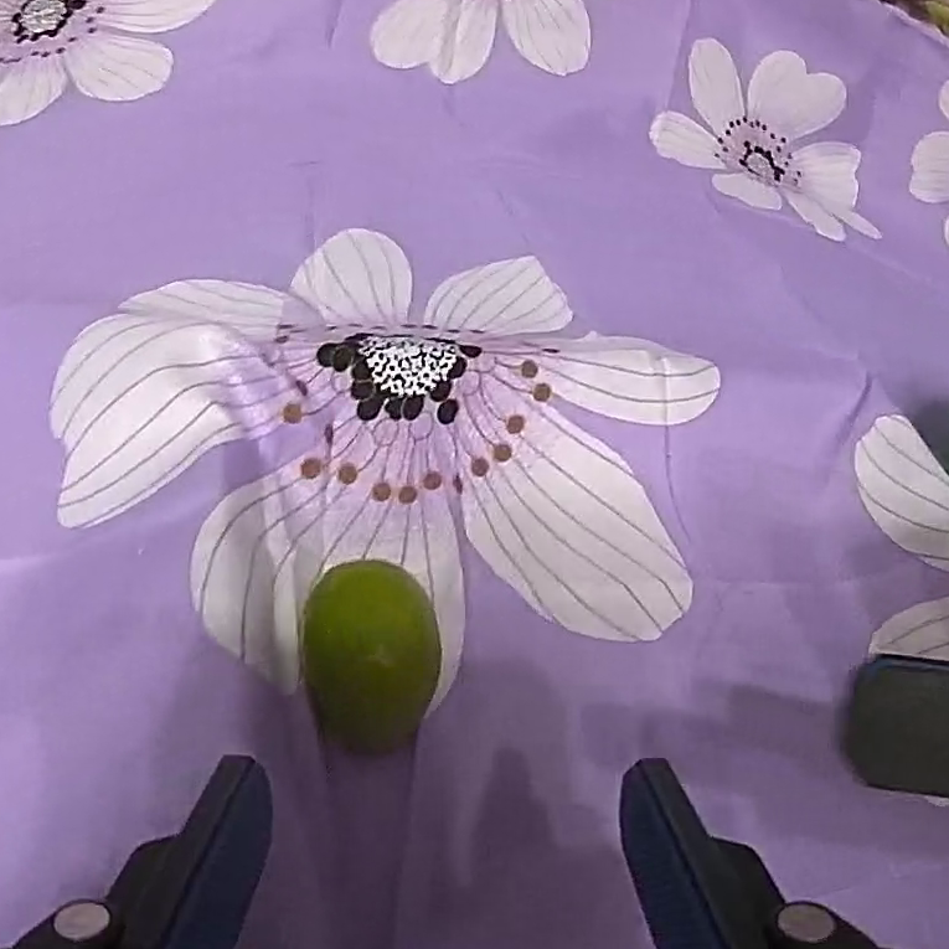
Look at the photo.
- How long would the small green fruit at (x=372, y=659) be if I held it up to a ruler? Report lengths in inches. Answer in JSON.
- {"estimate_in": 1.8}
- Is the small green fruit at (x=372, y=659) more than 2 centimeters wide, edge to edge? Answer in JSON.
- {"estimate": true}
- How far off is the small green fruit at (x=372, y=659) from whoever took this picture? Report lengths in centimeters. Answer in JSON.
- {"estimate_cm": 16.9}
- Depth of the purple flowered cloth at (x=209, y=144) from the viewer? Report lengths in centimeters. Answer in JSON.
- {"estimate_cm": 35.9}
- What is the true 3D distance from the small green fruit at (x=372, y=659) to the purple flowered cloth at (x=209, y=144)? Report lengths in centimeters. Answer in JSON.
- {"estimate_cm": 34.5}
